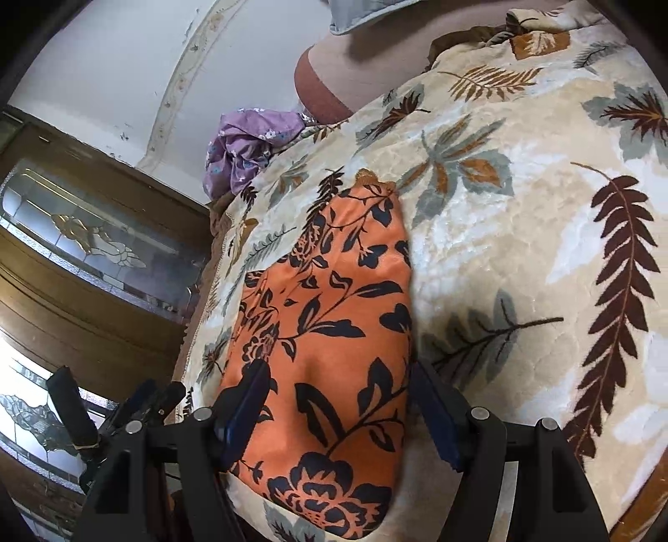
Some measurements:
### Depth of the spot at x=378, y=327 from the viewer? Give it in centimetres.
15.8cm

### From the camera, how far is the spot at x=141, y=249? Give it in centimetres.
88.8cm

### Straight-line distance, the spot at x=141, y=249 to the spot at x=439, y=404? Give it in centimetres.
124.7cm

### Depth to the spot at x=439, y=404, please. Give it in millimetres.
79mm

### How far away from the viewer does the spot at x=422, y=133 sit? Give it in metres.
0.268m

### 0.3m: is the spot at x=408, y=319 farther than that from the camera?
no

